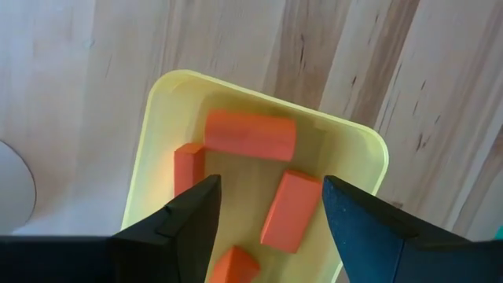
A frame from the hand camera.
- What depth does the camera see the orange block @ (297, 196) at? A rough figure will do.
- ~18 centimeters
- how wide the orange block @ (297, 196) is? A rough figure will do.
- ~3 centimeters
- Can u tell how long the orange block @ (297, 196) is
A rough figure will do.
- ~6 centimeters
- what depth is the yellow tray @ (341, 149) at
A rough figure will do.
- ~19 centimeters
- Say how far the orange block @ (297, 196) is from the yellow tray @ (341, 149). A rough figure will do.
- ~5 centimeters
